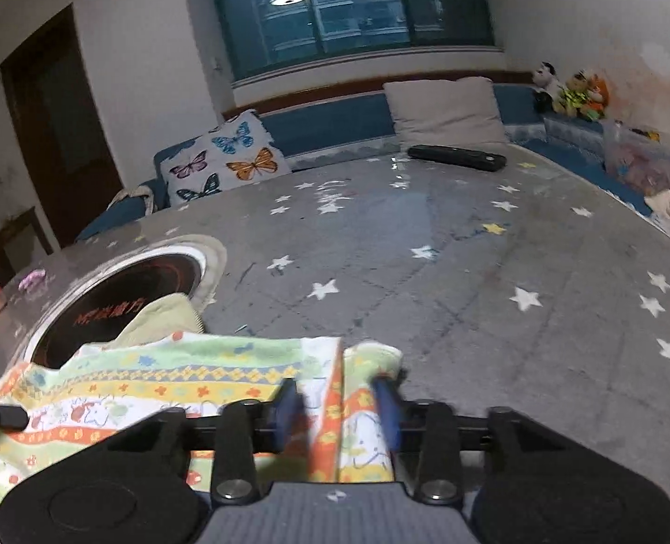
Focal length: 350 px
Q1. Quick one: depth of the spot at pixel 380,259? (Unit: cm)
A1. Roughly 28.5 centimeters

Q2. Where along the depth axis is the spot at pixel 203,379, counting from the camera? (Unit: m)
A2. Roughly 0.168 meters

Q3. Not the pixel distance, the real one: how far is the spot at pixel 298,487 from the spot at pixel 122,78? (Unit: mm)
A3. Roughly 2448 millimeters

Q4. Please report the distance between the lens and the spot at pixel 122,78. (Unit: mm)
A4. Roughly 1652 millimeters

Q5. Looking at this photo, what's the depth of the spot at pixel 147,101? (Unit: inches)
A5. Roughly 69.2 inches

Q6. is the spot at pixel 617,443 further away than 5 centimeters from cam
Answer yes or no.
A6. Yes

